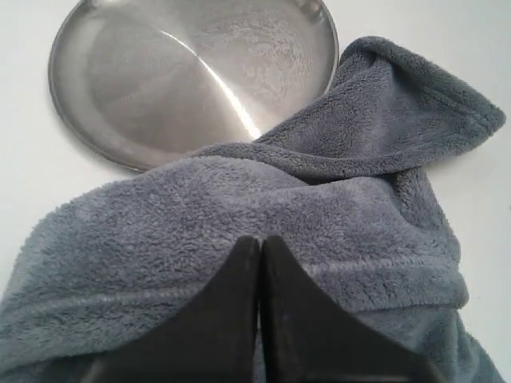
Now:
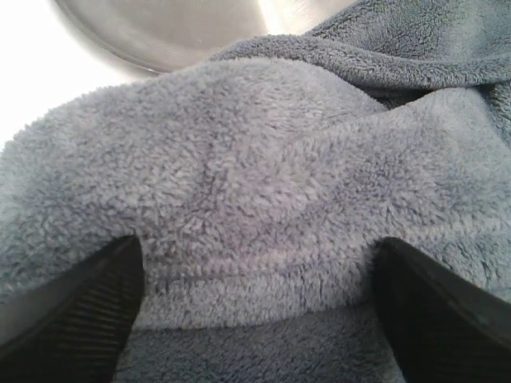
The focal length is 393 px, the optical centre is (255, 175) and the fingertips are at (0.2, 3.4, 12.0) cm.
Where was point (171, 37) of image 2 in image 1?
[153, 144]
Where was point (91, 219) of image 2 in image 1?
[92, 252]
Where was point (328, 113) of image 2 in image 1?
[266, 190]
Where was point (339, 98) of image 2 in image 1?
[276, 181]
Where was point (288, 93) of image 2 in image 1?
[235, 177]
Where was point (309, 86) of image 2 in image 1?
[253, 172]
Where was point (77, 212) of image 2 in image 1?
[84, 250]
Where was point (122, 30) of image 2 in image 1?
[113, 140]
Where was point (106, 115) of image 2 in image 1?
[111, 197]
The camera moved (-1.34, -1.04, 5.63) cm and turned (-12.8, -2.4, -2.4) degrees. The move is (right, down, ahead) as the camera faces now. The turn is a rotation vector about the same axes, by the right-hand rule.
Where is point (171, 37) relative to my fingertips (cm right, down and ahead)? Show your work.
In image 1: (153, 144)
Lens distortion: small
Without the rotation = (153, 144) rotated by (12.8, 2.4, 2.4) degrees = (170, 49)
Parallax in y = 49 - 37 = 12 px
Pixels from centre = 49 - 175 = -126 px
Depth = (focal length * move down - pixels from centre * move ahead) / parallax = (393 * (-1.04) - (-126) * 5.63) / 12 = (-408.72 - (-709.38)) / 12 = 300.66 / 12 = 25.1 cm
Right of the camera = (x - centre x) * depth / focal length = (171 - 255) * 25.1 / 393 = -5.4 cm
Down from the camera = (y - centre y) * depth / focal length = (37 - 175) * 25.1 / 393 = -8.8 cm
Offset = (right, down, depth) - fingertips = (-5.4, -8.8, 25.1) - (0.2, 3.4, 12.0) = (-5.6, -12.2, 13.1) cm
Between the fingers? no
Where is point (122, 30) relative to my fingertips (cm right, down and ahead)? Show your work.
In image 1: (113, 140)
Lens distortion: small
Without the rotation = (113, 140) rotated by (12.8, 2.4, 2.4) degrees = (129, 43)
Parallax in y = 43 - 30 = 13 px
Pixels from centre = 43 - 175 = -132 px
Depth = (focal length * move down - pixels from centre * move ahead) / parallax = (393 * (-1.04) - (-132) * 5.63) / 13 = (-408.72 - (-743.16)) / 13 = 334.44 / 13 = 25.7 cm
Right of the camera = (x - centre x) * depth / focal length = (122 - 255) * 25.7 / 393 = -8.7 cm
Down from the camera = (y - centre y) * depth / focal length = (30 - 175) * 25.7 / 393 = -9.5 cm
Offset = (right, down, depth) - fingertips = (-8.7, -9.5, 25.7) - (0.2, 3.4, 12.0) = (-8.9, -12.9, 13.7) cm
Between the fingers? no
